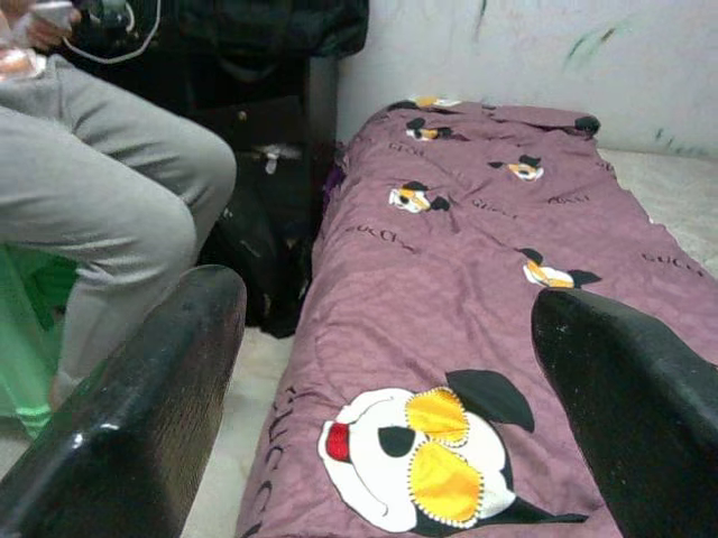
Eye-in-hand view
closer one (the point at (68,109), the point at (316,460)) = the point at (316,460)
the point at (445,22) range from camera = 1.287 m
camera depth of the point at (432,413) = 0.490 m
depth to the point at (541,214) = 0.918 m
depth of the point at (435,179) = 1.017 m
